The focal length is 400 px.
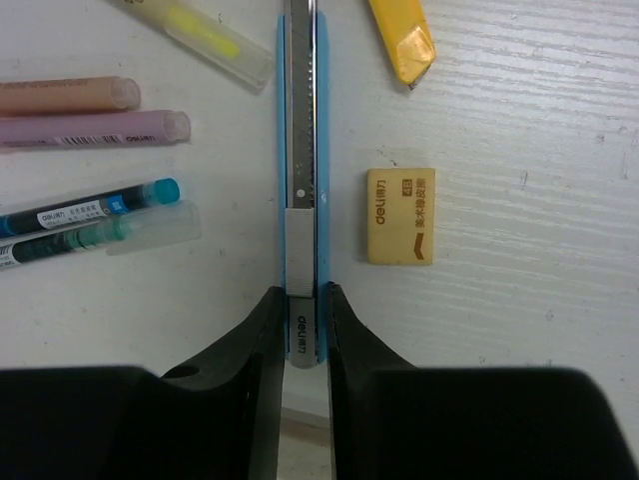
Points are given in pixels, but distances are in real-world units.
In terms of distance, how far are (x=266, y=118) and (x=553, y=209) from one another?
0.105 metres

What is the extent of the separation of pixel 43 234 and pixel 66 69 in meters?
0.068

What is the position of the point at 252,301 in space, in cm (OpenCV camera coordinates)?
(-2.8, 2.3, 15.8)

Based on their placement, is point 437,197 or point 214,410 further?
point 437,197

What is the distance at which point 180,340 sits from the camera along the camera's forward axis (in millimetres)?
168

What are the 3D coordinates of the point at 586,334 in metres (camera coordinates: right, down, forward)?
(0.094, 0.033, 0.139)

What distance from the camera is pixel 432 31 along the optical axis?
128mm

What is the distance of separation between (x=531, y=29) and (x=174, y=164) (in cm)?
13.2

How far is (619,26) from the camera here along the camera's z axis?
0.119m

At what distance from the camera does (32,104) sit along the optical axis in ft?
0.486

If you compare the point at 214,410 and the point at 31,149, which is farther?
the point at 31,149

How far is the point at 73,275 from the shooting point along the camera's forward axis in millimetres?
170

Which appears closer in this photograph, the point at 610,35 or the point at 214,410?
the point at 214,410

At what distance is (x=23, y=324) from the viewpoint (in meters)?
0.180

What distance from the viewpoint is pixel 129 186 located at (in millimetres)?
153

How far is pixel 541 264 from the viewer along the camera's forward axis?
0.137 meters

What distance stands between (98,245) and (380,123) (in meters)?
0.122

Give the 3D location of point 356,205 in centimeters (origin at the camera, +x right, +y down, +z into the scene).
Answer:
(1.3, -1.4, 14.4)

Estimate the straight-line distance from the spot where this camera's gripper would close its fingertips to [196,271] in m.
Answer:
0.047

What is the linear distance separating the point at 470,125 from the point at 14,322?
21.3 cm

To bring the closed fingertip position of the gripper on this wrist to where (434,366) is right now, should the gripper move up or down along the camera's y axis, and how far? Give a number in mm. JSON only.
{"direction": "down", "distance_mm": 28}

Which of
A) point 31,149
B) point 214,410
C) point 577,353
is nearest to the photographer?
point 214,410

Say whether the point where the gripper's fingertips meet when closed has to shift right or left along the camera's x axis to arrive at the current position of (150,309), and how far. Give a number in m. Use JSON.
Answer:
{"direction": "left", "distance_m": 0.068}

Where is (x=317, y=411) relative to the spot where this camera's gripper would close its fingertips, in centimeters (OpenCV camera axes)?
(0.3, 5.1, 1.4)

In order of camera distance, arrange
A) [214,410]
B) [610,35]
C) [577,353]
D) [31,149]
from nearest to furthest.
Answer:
1. [214,410]
2. [610,35]
3. [577,353]
4. [31,149]

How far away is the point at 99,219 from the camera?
0.515 ft

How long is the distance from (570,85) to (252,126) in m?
0.107
